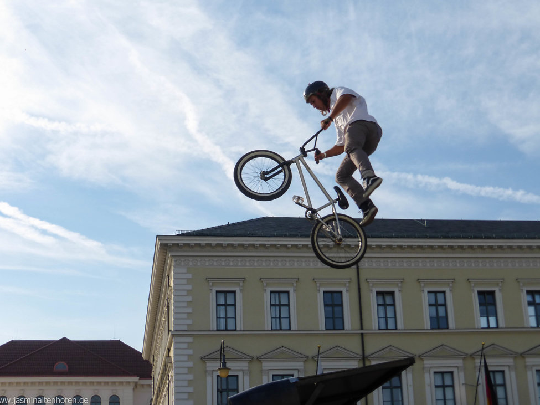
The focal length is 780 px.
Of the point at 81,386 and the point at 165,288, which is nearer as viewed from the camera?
the point at 165,288

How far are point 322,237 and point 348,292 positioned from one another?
2461 centimetres

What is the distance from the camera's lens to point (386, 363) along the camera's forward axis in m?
7.75

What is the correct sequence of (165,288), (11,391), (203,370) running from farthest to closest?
(11,391) > (165,288) > (203,370)

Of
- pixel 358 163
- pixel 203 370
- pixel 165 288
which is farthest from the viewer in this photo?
pixel 165 288

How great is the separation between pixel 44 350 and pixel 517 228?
4766 cm

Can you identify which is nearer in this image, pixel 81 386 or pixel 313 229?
pixel 313 229

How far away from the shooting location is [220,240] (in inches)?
1365

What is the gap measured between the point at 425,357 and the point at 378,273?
421cm

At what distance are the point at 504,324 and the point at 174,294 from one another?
1510 cm

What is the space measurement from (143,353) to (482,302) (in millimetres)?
44622

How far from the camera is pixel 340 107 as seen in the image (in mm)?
9740

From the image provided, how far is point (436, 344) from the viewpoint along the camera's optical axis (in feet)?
115

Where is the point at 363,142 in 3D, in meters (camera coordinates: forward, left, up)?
(9.69, -1.15, 0.74)

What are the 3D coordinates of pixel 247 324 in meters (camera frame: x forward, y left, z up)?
(34.03, 0.97, -5.33)

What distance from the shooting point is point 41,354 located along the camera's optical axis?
234ft

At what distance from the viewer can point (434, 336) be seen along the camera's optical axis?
35.2 metres

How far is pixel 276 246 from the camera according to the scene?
3519 cm

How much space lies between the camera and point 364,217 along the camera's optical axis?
378 inches

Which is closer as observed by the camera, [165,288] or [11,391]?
[165,288]

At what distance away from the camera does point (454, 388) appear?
34428 mm

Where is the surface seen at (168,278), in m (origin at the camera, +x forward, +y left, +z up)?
(37.75, 4.90, -3.67)

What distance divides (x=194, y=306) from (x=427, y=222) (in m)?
13.8
